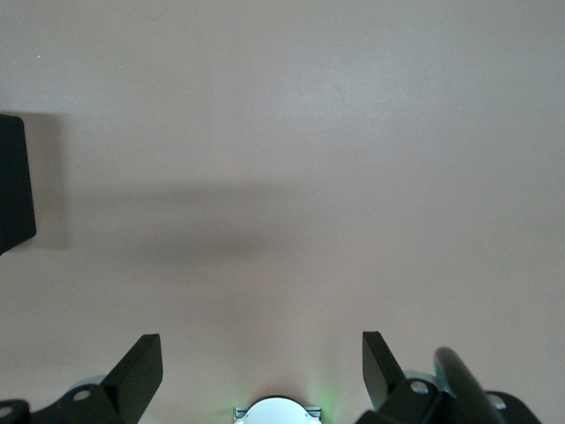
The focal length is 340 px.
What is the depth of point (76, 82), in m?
0.585
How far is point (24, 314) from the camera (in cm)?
68.9
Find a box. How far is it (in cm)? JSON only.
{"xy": [13, 190], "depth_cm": 57.4}
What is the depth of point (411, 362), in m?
0.692
